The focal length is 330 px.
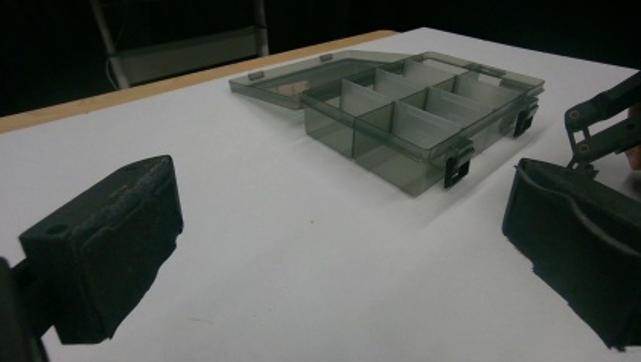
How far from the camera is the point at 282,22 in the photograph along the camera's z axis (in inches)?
48.30

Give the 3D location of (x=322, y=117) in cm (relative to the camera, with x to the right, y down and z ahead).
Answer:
(0.1, -5.5, 28.9)

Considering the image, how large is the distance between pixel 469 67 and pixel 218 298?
1.068 ft

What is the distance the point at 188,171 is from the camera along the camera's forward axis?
0.874ft

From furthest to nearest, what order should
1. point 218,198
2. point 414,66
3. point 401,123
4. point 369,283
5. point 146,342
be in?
point 414,66
point 401,123
point 218,198
point 369,283
point 146,342

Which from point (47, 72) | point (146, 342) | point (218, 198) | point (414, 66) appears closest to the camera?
point (146, 342)

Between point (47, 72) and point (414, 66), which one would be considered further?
point (47, 72)

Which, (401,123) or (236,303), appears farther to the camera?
(401,123)

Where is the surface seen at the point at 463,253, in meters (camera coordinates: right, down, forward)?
(0.086, 0.043, 0.198)

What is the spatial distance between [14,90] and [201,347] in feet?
4.495

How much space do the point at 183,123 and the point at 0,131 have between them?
0.187 meters

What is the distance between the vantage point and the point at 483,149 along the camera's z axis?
290 millimetres

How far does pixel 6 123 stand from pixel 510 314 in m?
0.487

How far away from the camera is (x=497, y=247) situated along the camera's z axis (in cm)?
20.2

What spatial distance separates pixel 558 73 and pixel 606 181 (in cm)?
28.1

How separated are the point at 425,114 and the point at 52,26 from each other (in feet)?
4.172

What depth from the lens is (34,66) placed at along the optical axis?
1.059 metres

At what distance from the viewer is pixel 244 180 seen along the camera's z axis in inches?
10.10

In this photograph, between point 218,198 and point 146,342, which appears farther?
point 218,198

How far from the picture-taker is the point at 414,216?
0.224 meters

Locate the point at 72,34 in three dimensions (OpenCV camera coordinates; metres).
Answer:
(-0.797, -0.472, 1.051)

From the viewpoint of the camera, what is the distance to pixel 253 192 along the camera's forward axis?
0.245 metres

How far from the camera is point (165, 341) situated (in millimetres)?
153
